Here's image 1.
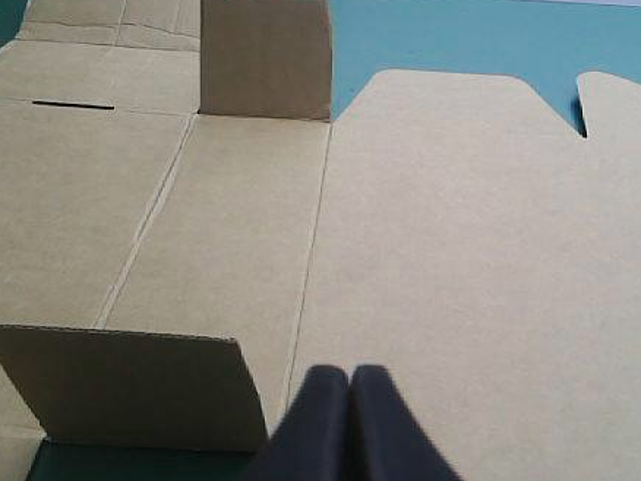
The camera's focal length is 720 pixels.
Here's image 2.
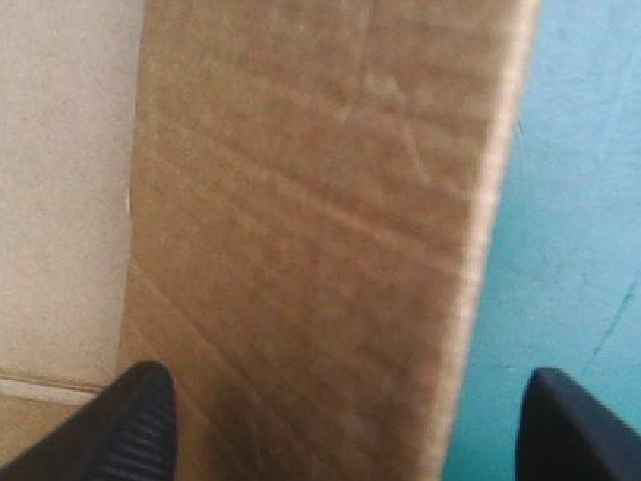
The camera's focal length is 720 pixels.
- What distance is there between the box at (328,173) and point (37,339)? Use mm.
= 126
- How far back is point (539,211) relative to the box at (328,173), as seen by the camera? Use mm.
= 75
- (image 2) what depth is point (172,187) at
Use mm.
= 154
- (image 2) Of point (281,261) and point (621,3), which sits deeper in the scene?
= point (621,3)
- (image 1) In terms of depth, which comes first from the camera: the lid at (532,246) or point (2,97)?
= lid at (532,246)
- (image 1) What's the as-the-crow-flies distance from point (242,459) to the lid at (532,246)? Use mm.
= 211
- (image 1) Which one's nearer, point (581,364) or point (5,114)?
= point (581,364)
